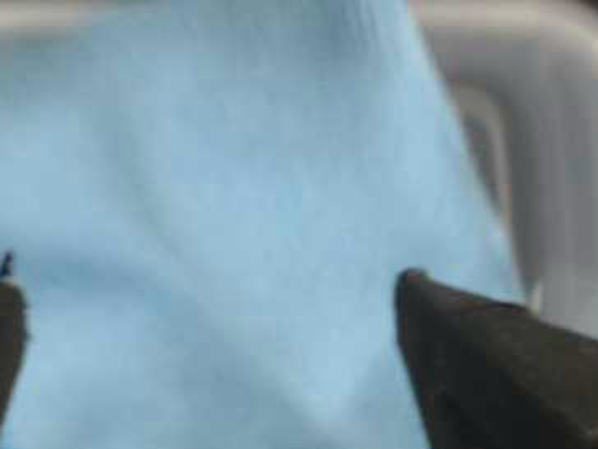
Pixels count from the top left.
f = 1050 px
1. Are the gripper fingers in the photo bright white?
No, the gripper fingers are dark, close to black.
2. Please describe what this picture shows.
The picture is a blurry close-up of a light blue cloth lying over a pale grey, plastic-looking surface with a rounded corner, with dark gripper fingers at the lower left and right edges.
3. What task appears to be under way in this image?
Handling a piece of fabric, possibly to pick it up or put it down.
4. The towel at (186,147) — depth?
approx. 26cm
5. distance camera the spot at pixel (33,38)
approx. 26cm
